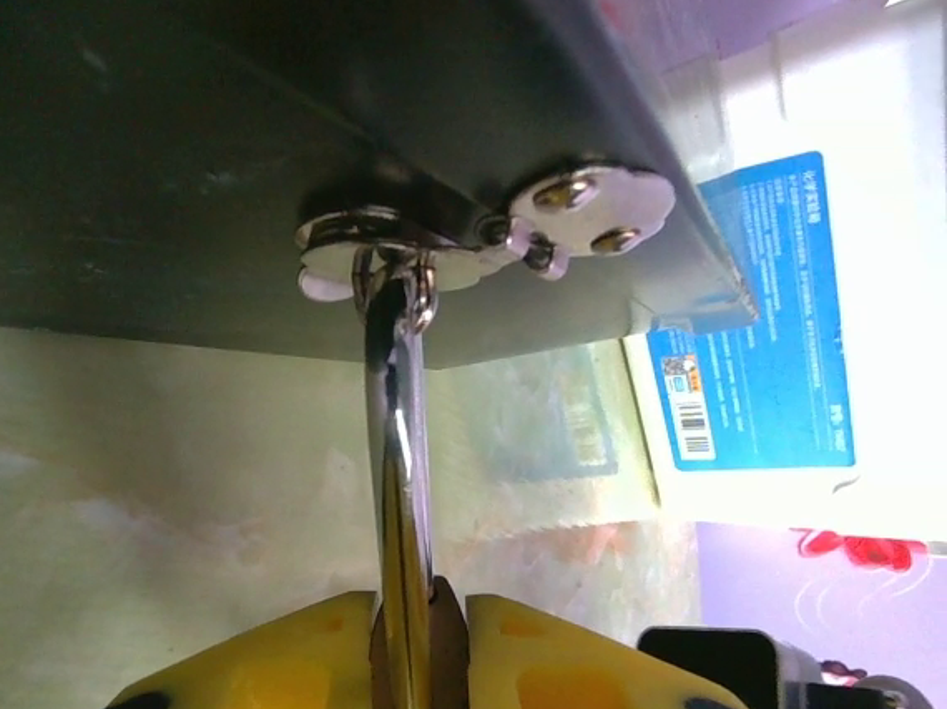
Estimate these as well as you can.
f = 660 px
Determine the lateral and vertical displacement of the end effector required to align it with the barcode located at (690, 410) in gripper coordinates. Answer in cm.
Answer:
To line the gripper up with the barcode located at (690, 410) in its own frame, it should move 16.4 cm to the right and 13.9 cm down.
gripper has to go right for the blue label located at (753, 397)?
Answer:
Yes
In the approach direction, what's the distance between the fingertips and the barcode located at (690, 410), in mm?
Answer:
Looks like 280 mm.
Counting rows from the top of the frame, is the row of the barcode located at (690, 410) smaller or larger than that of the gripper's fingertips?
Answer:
The row number is smaller for the barcode located at (690, 410).
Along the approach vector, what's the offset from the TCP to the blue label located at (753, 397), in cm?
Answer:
26.5 cm or so.
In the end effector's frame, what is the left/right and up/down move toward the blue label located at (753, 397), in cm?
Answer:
It's 19.2 cm to the right and 12.0 cm down in the gripper's frame.
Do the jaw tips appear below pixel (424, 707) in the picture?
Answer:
No.
